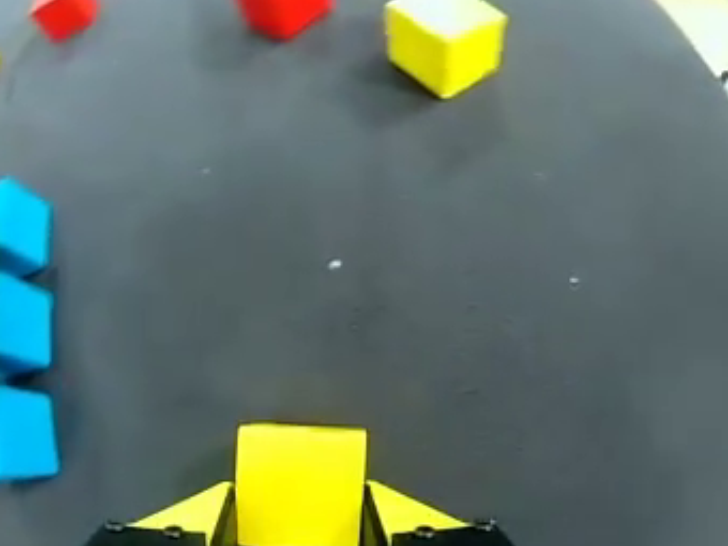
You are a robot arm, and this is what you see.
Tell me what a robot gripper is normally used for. A robot gripper is normally used for grasping, holding and moving objects.
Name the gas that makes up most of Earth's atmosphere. Nitrogen makes up most of Earth's atmosphere.
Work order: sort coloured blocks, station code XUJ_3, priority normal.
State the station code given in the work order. The station code is XUJ_3.
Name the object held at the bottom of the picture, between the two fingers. It is a yellow block held in the gripper.
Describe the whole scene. A gripper with yellow fingers reaches over a dark grey surface with a curved edge. Blue blocks are lined up along the left side, and red and yellow blocks sit near the top. A few small pale specks are scattered across the surface.
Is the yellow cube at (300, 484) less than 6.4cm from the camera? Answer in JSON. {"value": false}
